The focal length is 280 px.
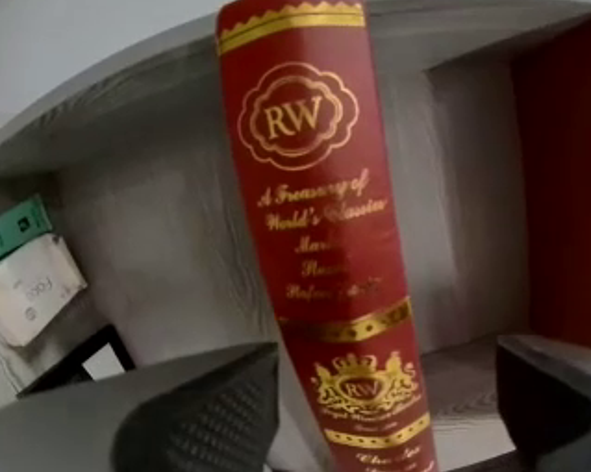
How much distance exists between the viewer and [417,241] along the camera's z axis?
242 mm

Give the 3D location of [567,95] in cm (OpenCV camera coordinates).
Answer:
(19.2, -10.3, 12.4)

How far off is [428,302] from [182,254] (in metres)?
0.260

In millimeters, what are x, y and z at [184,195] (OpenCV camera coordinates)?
(-111, -39, 281)

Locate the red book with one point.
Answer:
(326, 223)

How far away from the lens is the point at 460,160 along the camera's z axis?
0.210m

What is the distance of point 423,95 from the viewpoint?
203 mm

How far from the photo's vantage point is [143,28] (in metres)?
0.251

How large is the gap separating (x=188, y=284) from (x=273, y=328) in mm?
104

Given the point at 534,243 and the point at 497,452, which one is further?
the point at 534,243

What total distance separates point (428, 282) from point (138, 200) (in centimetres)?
31.3

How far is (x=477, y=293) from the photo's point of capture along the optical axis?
0.242m

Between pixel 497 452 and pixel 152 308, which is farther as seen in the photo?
pixel 152 308

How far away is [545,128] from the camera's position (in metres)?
0.163

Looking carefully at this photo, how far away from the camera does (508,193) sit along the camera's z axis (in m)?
0.206

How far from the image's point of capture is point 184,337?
0.339m

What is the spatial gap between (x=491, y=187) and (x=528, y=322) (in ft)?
0.579

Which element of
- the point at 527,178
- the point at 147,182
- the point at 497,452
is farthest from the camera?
the point at 147,182
